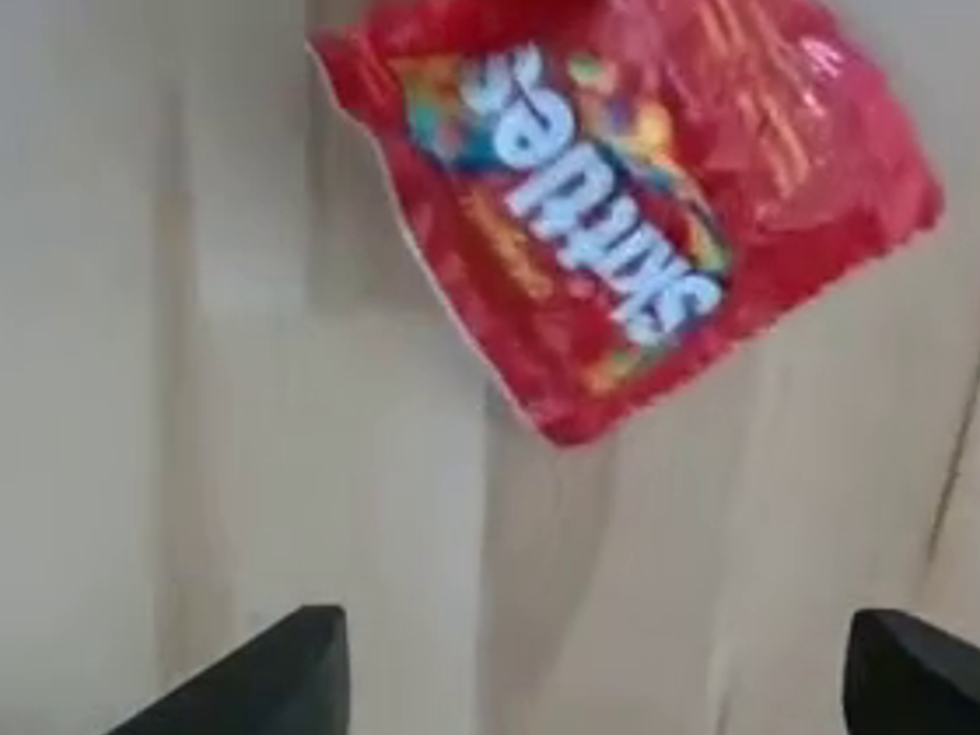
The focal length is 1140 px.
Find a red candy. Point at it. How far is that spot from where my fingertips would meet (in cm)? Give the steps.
Where the fingertips would meet: at (633, 677), depth ≈ 10.9 cm
Red candy: at (635, 117), depth ≈ 15.2 cm
Forward = object depth - fingertip depth = 15.2 - 10.9 = 4.3 cm
Right of the fingertips ≈ 0.5 cm
Down from the fingertips ≈ -6.7 cm
Distance = sqrt(forward^2 + right^2 + down^2) = sqrt(4.3^2 + 0.5^2 + (-6.7)^2) = 8.0 cm
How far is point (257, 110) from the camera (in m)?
0.167
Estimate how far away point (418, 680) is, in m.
0.216
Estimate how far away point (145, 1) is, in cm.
15.9
